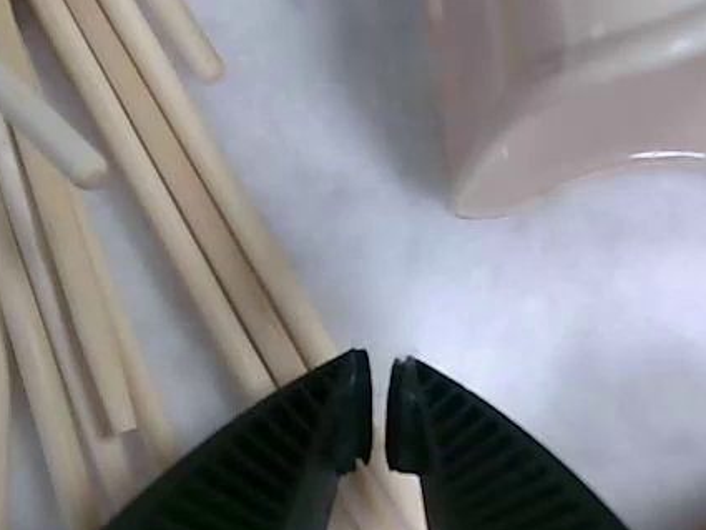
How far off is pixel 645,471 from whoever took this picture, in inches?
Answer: approx. 5.3 inches
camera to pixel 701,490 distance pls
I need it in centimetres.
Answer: approx. 13.4 centimetres
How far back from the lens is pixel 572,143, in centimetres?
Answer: approx. 14.4 centimetres
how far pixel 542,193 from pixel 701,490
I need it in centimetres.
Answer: approx. 6.3 centimetres
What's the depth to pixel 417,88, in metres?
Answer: approx. 0.147 metres
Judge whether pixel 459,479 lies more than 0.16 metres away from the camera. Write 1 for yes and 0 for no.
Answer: 0
